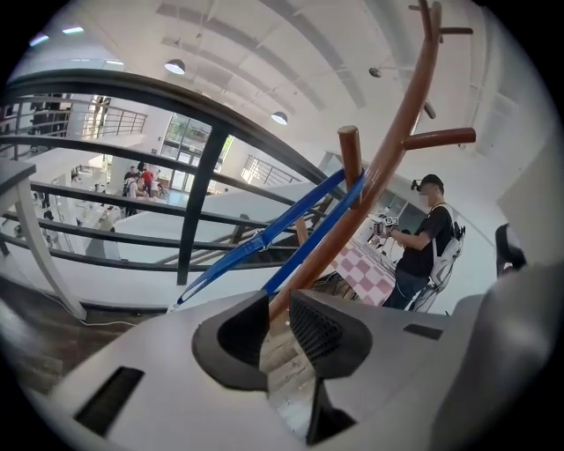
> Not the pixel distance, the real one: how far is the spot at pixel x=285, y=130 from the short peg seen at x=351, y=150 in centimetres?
578.0 cm
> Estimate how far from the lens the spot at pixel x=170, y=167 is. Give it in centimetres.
34.6 cm
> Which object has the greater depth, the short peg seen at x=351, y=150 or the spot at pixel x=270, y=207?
The spot at pixel x=270, y=207
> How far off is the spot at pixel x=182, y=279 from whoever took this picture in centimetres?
61.5 cm
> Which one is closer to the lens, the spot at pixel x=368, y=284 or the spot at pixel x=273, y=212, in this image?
The spot at pixel x=368, y=284
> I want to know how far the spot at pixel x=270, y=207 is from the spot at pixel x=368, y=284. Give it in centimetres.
212.8 cm
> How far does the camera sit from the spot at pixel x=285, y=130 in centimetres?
456.4 cm
